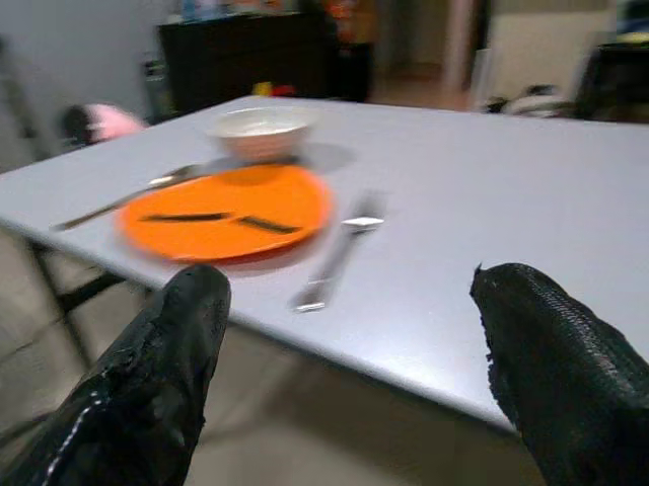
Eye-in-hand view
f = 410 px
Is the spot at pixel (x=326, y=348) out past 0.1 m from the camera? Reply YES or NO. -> YES
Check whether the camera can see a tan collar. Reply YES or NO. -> NO
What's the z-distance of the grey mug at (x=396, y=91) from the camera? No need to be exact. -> not in frame
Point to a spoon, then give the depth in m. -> (x=99, y=213), 0.44 m
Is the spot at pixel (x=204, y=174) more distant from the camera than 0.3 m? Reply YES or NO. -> YES
